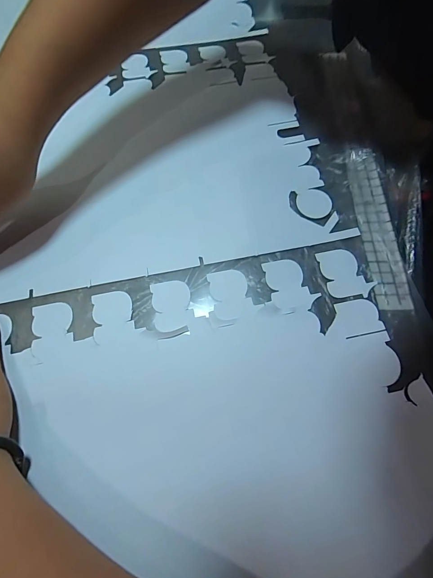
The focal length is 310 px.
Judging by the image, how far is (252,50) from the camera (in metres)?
0.372

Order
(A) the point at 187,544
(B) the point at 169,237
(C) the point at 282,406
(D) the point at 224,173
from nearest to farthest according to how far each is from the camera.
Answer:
(A) the point at 187,544
(C) the point at 282,406
(B) the point at 169,237
(D) the point at 224,173

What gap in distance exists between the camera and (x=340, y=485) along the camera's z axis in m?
0.205

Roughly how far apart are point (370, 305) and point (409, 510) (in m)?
0.136

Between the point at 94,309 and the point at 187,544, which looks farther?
the point at 94,309

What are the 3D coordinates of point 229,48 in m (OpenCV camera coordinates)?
(0.016, -0.290, 0.375)

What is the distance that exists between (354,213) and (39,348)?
0.938 ft

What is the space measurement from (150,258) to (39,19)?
16.7 centimetres

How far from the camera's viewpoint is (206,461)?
0.697 ft

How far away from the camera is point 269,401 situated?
0.745 ft

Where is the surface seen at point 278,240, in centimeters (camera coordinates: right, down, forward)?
(5.4, -4.3, 27.0)

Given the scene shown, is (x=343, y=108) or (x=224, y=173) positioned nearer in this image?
(x=224, y=173)

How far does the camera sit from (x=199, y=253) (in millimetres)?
265

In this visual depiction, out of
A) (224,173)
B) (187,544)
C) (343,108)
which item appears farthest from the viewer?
(343,108)

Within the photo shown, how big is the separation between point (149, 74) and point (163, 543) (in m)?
0.430

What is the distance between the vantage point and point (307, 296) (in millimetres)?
249

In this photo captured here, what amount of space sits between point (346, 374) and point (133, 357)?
157mm

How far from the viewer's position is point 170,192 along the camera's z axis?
0.951 feet

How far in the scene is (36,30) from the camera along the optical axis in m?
0.193

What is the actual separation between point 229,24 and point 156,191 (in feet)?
0.879

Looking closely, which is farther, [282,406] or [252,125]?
[252,125]

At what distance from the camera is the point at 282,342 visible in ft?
0.777

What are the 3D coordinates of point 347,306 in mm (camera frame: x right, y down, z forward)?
(104, 13, 246)
